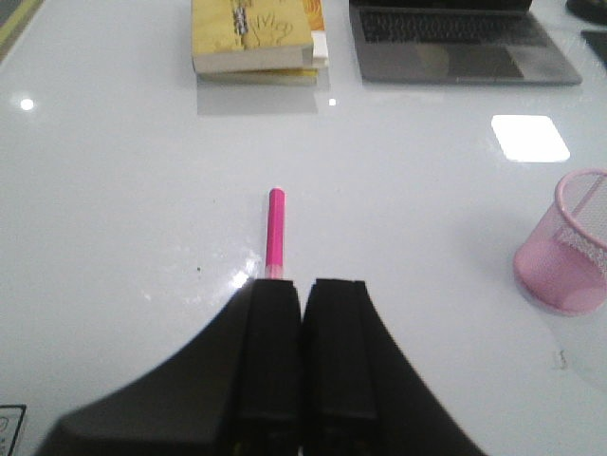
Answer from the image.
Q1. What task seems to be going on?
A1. The gripper seems to be about to pick up the slim pink object on the table.

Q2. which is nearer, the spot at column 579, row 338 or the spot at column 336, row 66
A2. The spot at column 579, row 338 is the nearer one.

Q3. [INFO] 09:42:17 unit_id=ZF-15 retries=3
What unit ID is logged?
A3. The logged unit ID is ZF-15.

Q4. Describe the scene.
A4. A black gripper reaches over a pale, glossy tabletop with a few items spread across it. Books and part of a laptop sit along the far edge, and a mesh cup stands on the right. A slim stick-like object lies near the middle, just beyond the gripper.

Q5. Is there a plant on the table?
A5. No, there is no plant in view.

